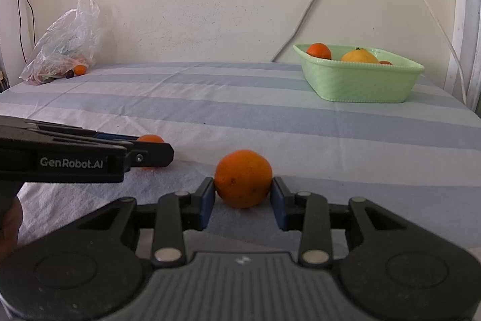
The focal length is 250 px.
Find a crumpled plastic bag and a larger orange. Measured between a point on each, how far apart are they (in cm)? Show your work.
Crumpled plastic bag: at (63, 43), depth ≈ 50.8 cm
Larger orange: at (243, 177), depth ≈ 12.4 cm
Difference across the image ≈ 53.1 cm
Depth difference = 50.8 - 12.4 = 38.4 cm
Total distance = √(difference across the image² + depth difference²) = √(53.1² + 38.4²) = 65.5 cm
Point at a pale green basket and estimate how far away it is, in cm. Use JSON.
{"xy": [358, 86], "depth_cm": 27.9}
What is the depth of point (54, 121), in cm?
28.8
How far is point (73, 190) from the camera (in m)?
0.168
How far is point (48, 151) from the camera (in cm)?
8.4
